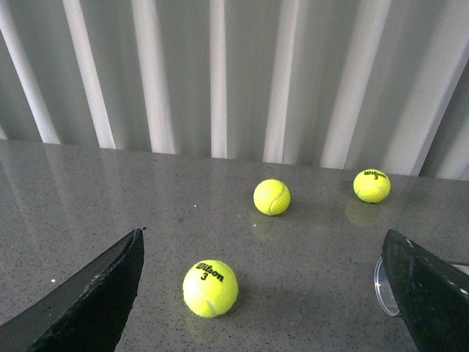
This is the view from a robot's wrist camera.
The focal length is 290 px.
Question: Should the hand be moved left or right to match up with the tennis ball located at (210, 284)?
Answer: left

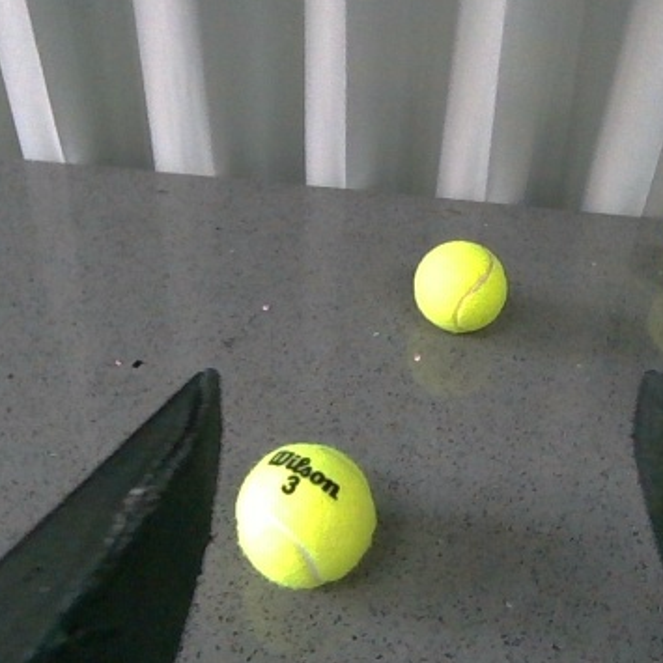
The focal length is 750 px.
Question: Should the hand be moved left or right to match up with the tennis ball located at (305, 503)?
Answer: left

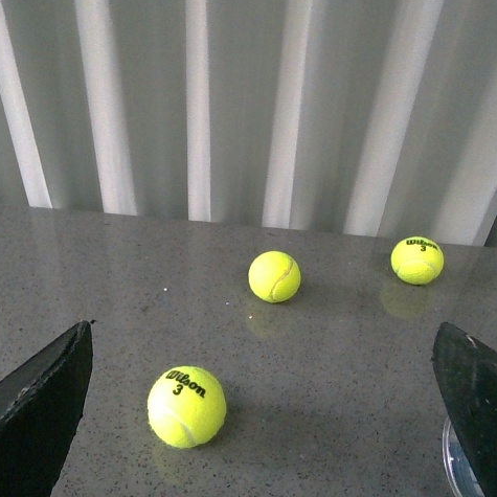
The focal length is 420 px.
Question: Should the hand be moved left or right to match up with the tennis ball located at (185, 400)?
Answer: left

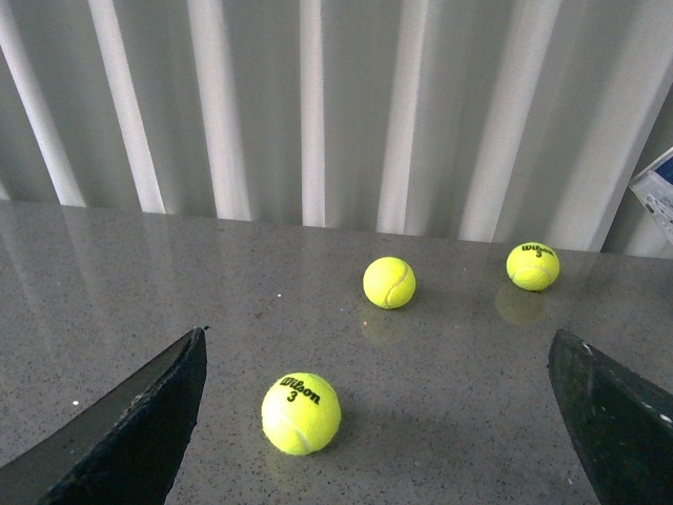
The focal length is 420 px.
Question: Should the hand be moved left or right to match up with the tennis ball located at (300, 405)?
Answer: left

